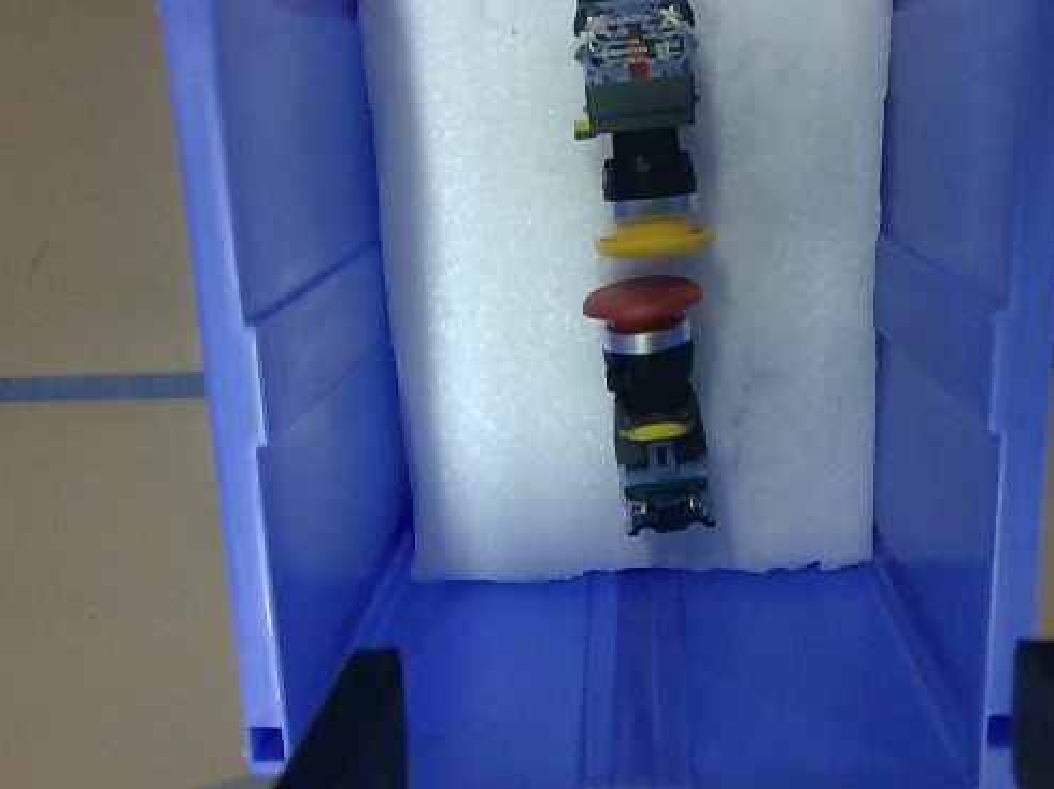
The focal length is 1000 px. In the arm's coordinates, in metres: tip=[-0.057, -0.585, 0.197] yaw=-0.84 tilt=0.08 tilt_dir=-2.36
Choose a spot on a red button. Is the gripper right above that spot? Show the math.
Red button: pixel (652, 407)
Going straight down, the gripper lands at: (663, 401)
Error right in the image: about -0.003 m
Error up in the image: about -0.001 m
Image right, in the arm's axes = (cos(yaw), sin(yaw)) = (cos(-0.84), sin(-0.84)) = (0.667, -0.745)
Image up, in the arm's axes = (-sin(yaw), cos(yaw)) = (0.745, 0.667)
Move = error right * image right + error up * image up = -0.003 * (0.667, -0.745) + (-0.001) * (0.745, 0.667) = (-0.003, 0.002) m
Target = tip + move = (-0.057, -0.585) + (-0.003, 0.002) = (-0.060, -0.583) m
Length of the move = sqrt((-0.003)^2 + 0.002^2) = 0.004 m
Lined up (within 0.02 m)? 0.004 < 0.02, so yes
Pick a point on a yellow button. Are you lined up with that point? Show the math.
Yellow button: pixel (639, 136)
Going straight down, the gripper lands at: (663, 401)
Error right in the image: about -0.005 m
Error up in the image: about 0.083 m
Image right, in the arm's axes = (cos(yaw), sin(yaw)) = (cos(-0.84), sin(-0.84)) = (0.667, -0.745)
Image up, in the arm's axes = (-sin(yaw), cos(yaw)) = (0.745, 0.667)
Move = error right * image right + error up * image up = -0.005 * (0.667, -0.745) + 0.083 * (0.745, 0.667) = (0.059, 0.059) m
Target = tip + move = (-0.057, -0.585) + (0.059, 0.059) = (0.002, -0.526) m
Length of the move = sqrt(0.059^2 + 0.059^2) = 0.083 m
Lined up (within 0.02 m)? 0.083 >= 0.02, so no
